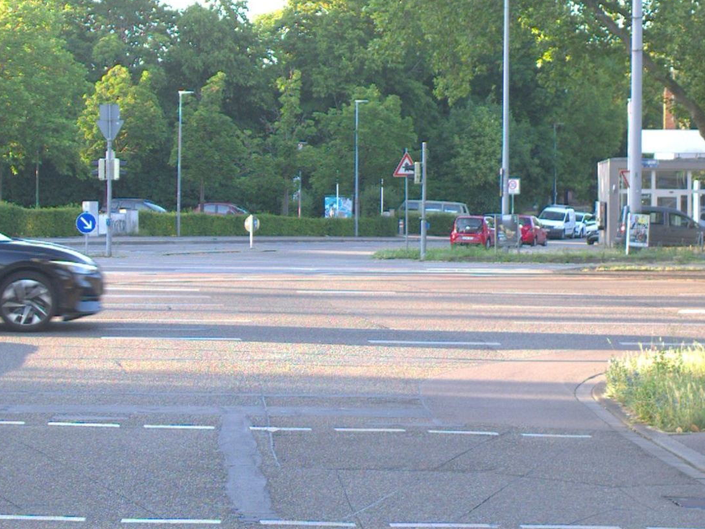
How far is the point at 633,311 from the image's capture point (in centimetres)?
3128

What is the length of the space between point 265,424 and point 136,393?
8.31ft

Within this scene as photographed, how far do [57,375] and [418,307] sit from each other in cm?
1187

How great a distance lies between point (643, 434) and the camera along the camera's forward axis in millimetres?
16728

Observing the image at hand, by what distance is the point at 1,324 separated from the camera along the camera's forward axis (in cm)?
2582

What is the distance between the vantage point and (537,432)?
54.4ft

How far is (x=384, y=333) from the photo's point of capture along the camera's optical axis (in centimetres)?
2666

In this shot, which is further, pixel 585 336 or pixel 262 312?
pixel 262 312

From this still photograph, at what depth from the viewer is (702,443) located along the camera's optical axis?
52.3 feet

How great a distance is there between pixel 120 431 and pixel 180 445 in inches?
34.4

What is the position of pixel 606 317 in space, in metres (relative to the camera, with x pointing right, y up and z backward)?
(3.39, -0.69, -29.81)

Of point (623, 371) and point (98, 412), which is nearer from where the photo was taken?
point (98, 412)

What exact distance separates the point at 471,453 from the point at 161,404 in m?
3.40

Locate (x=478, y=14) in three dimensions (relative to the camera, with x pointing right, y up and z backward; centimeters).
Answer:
(370, 731, -6564)

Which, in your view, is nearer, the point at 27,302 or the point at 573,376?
the point at 573,376

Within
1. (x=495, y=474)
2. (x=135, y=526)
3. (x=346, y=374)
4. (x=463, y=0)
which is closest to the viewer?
(x=135, y=526)

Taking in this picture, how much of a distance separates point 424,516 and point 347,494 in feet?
3.07

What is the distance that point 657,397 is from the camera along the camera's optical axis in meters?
17.3

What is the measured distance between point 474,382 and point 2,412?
214 inches

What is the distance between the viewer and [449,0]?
226 feet

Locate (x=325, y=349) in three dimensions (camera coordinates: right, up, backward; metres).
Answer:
(-0.30, -0.91, -24.13)

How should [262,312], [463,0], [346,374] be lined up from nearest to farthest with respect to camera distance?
[346,374] < [262,312] < [463,0]

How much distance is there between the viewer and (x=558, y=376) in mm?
21379
